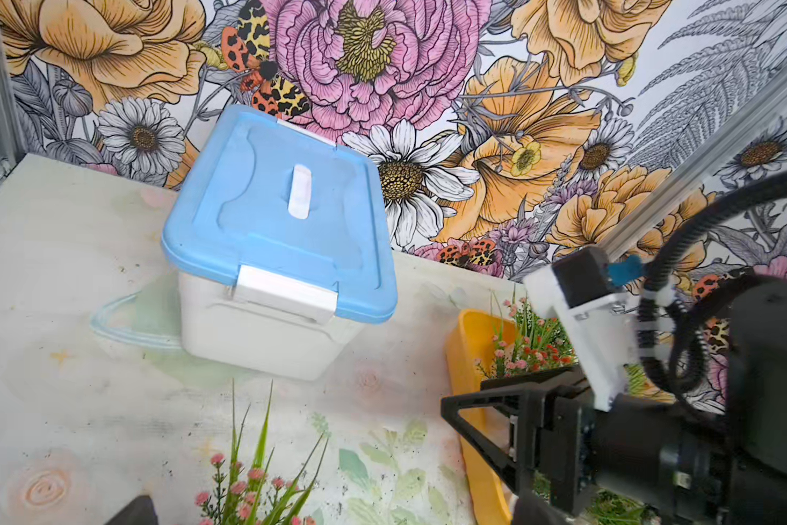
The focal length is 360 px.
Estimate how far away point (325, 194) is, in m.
0.458
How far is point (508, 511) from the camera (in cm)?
42.0
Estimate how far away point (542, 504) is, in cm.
9.0
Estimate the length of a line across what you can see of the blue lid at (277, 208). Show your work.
Real span ≈ 23.1 cm
Edges: (185, 179), (388, 243)
Span in the image = sqrt((388 - 185)^2 + (243 - 179)^2) = 213 px
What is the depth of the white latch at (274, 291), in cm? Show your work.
Real span ≈ 9.1 cm
Edges: (237, 281), (335, 308)
Span in the image = sqrt((335 - 237)^2 + (308 - 281)^2) = 102 px
Depth = focal length * real span / span in the image = 360 * 9.1 / 102 = 32.1 cm
